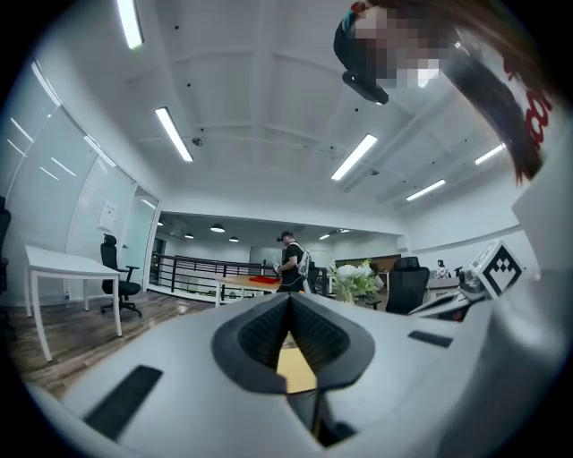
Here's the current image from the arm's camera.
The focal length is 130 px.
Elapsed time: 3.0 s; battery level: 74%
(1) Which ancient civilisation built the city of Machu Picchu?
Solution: Machu Picchu was built by the Inca civilisation.
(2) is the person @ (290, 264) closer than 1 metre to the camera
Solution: No.
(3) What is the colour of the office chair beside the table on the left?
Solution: Black
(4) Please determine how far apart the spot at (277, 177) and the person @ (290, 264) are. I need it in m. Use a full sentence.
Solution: Measured point to point, the spot at (277, 177) and the person @ (290, 264) are 2.62 metres apart.
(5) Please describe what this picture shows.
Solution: The picture is a wide-angle view from a gripper in a bright office-like room with tables, chairs, a bunch of flowers and people.
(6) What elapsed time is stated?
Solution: 3.0 s
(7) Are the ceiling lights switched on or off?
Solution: The ceiling lights are switched on.
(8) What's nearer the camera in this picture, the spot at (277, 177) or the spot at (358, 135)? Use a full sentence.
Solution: Depth-wise, of the spot at (277, 177) and the spot at (358, 135), the nearer is the spot at (358, 135).
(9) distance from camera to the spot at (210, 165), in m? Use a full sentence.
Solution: The distance from the camera to the spot at (210, 165) comes out to 3.27 metres.
